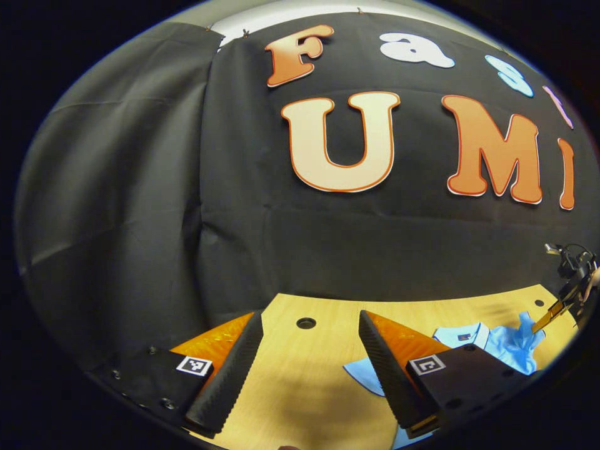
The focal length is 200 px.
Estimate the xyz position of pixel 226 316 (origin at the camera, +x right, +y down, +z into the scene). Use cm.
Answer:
(-27.0, 37.1, 61.8)

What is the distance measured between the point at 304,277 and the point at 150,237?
0.504m

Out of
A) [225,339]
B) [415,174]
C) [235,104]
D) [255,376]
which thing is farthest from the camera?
[235,104]

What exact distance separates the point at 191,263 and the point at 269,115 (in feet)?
1.929

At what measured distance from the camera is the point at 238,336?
10.5cm

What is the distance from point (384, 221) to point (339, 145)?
0.266 metres

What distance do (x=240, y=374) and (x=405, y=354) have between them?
9.3 cm

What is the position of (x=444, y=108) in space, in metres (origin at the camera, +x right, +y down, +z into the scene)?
(0.371, -0.355, 0.333)

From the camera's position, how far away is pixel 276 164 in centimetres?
60.4

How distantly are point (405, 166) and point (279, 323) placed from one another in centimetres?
59.8

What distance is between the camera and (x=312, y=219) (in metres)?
0.592

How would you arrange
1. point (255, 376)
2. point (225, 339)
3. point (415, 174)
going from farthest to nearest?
point (415, 174) → point (255, 376) → point (225, 339)

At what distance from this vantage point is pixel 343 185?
51.9cm

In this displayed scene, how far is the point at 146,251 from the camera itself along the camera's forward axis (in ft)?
1.382

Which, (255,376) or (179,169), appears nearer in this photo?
(255,376)

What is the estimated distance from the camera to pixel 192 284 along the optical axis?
51.4 centimetres

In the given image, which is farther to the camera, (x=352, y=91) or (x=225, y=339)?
(x=352, y=91)

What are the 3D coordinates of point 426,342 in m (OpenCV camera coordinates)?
(0.074, 0.078, 0.081)

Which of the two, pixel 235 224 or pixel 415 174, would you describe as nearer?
pixel 415 174

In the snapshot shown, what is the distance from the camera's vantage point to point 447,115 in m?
0.337

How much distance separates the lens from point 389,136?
0.431m

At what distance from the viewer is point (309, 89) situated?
49.7 centimetres

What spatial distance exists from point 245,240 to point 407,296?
56.0cm
